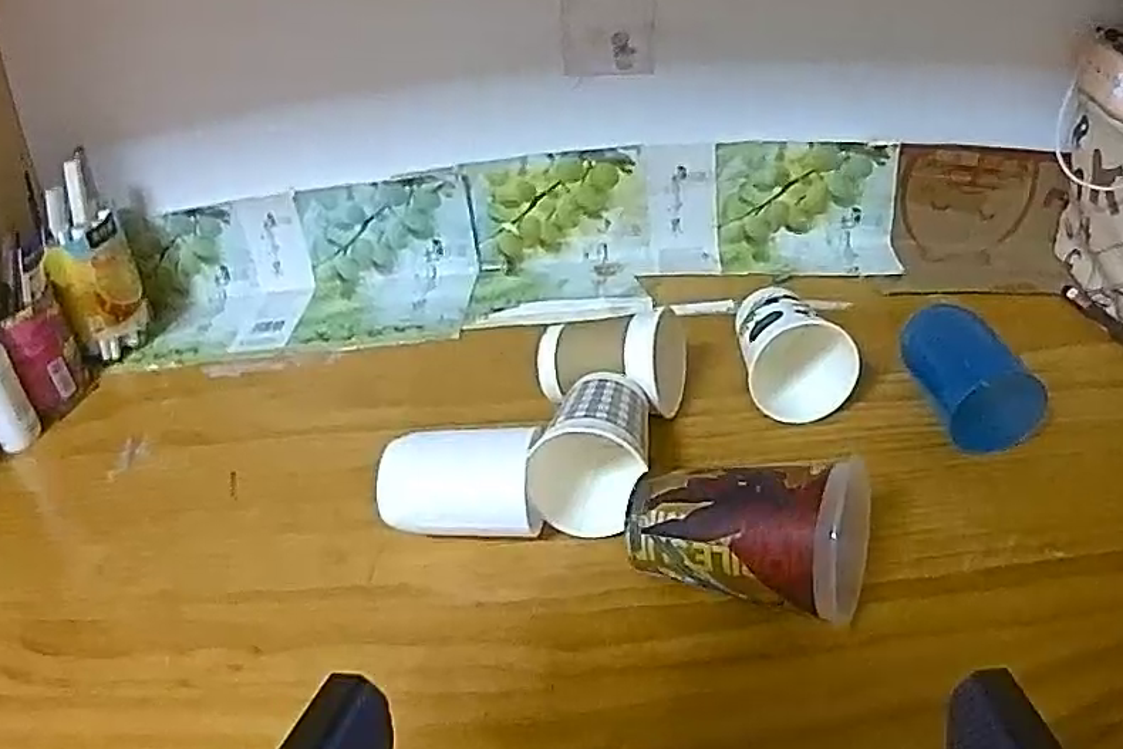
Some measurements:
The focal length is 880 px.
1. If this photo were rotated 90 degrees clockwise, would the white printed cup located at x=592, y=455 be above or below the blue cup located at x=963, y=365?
Above.
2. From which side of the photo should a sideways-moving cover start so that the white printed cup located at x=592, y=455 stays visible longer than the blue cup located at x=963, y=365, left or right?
Right.
